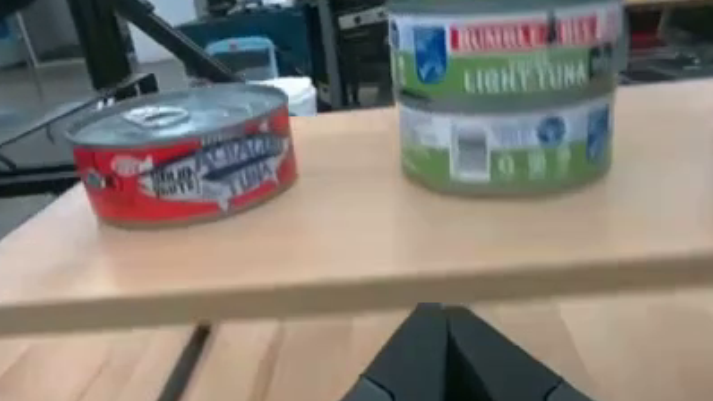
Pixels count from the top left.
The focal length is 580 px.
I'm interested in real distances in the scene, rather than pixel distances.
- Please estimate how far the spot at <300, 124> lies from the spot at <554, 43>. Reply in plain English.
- As the crow flies, the spot at <300, 124> to the spot at <554, 43> is 16.3 centimeters.
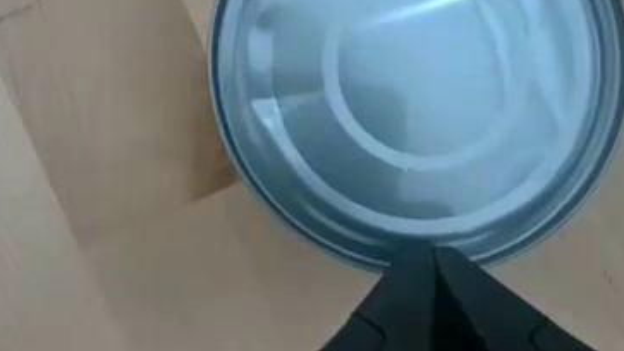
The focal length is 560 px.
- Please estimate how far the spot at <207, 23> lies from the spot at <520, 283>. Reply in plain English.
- As the crow flies, the spot at <207, 23> to the spot at <520, 283> is 10.4 centimeters.
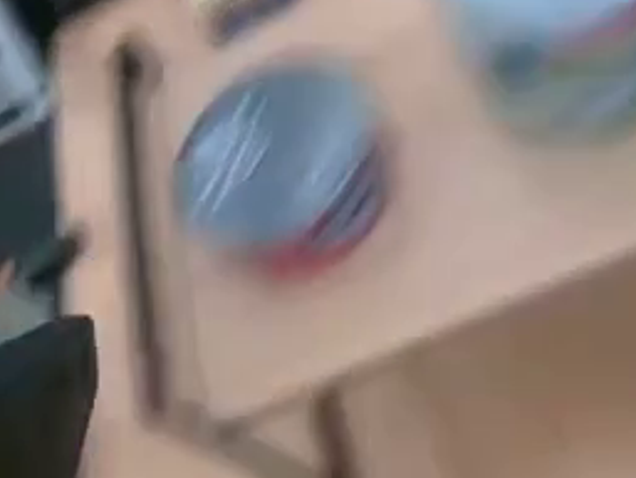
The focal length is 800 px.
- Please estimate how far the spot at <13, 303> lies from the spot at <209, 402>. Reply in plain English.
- As the crow flies, the spot at <13, 303> to the spot at <209, 402> is 173.1 centimeters.
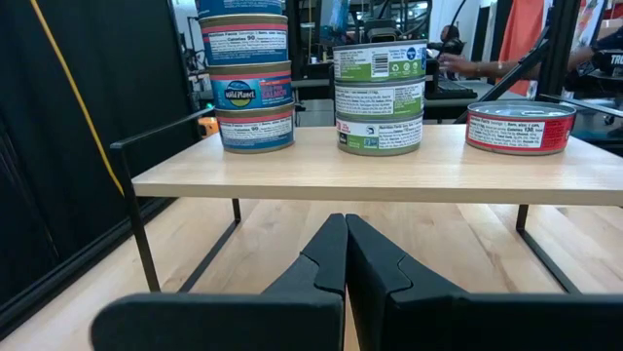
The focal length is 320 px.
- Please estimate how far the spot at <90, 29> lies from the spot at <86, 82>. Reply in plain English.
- As the crow flies, the spot at <90, 29> to the spot at <86, 82> is 24.0 centimeters.
